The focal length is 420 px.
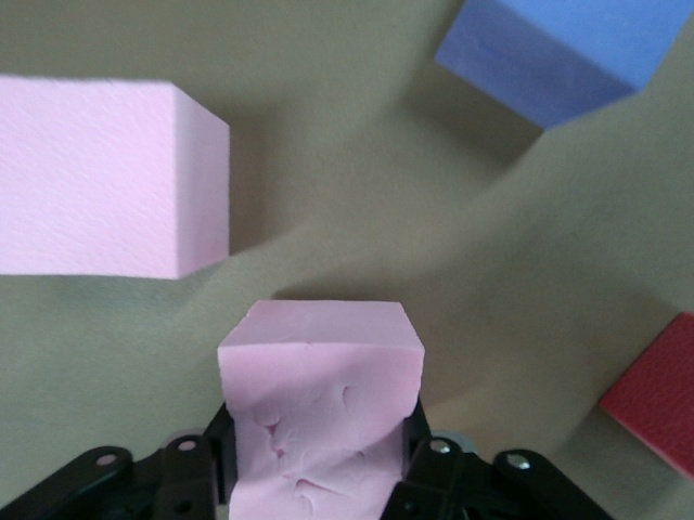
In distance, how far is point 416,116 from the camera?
0.186 metres

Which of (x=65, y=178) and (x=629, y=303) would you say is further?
(x=629, y=303)

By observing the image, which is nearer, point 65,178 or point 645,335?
point 65,178

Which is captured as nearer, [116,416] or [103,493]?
[103,493]

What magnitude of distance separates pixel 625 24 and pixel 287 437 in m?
0.162

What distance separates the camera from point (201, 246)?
0.153 m

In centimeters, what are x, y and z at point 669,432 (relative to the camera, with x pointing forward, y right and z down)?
(16.5, 12.6, 6.7)

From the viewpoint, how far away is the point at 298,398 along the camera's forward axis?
13.2 centimetres

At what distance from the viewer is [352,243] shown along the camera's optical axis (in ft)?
0.631

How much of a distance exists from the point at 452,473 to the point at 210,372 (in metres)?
0.134

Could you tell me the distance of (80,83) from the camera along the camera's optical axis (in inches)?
4.89

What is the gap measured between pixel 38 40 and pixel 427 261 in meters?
0.197

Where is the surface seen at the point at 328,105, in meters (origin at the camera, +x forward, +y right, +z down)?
(0.185, -0.010, -0.070)

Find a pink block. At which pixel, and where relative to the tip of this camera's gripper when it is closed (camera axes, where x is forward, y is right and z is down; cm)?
[320,412], offset (-3.1, 0.1, -1.5)

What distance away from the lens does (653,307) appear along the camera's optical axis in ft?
0.648

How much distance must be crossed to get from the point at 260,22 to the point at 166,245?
0.113 m

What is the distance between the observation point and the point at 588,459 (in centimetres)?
20.7

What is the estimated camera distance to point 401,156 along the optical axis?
18.8 cm
